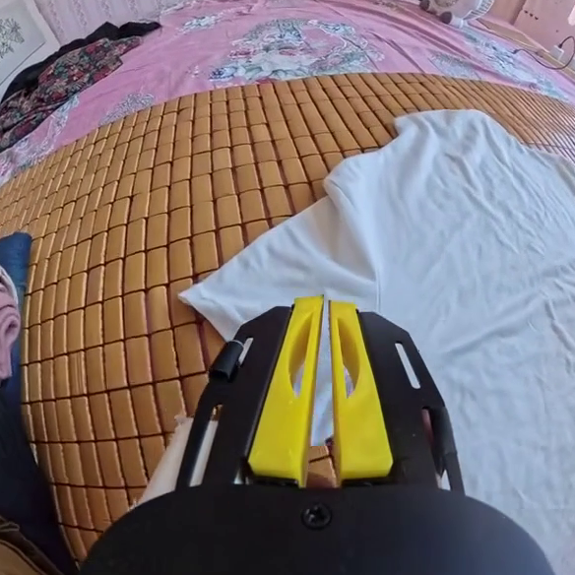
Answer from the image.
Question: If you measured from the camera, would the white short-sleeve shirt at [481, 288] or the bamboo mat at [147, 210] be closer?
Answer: white short-sleeve shirt

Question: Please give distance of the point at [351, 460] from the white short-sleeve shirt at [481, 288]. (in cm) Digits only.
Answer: 22.4

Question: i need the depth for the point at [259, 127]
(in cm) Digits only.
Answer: 31.8

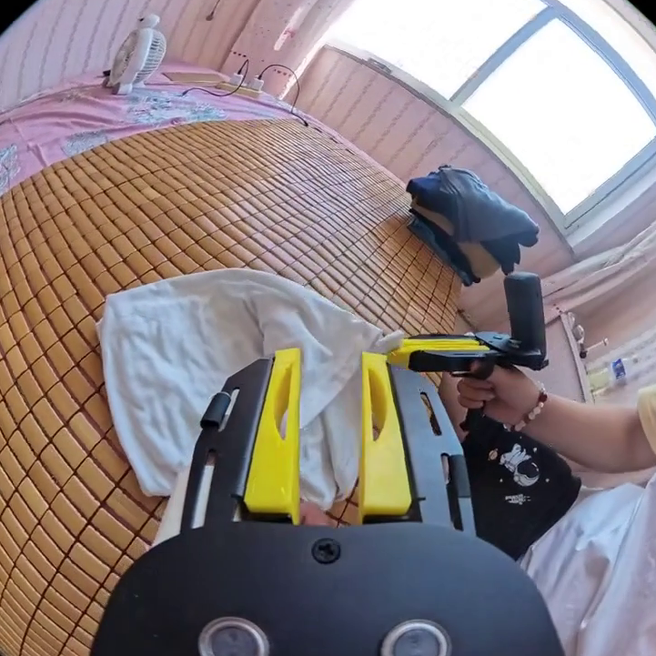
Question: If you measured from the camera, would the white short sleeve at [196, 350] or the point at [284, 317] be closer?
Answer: white short sleeve at [196, 350]

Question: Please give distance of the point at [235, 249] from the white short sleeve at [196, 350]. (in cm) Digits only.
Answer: 17.4

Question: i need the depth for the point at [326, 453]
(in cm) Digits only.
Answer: 25.4

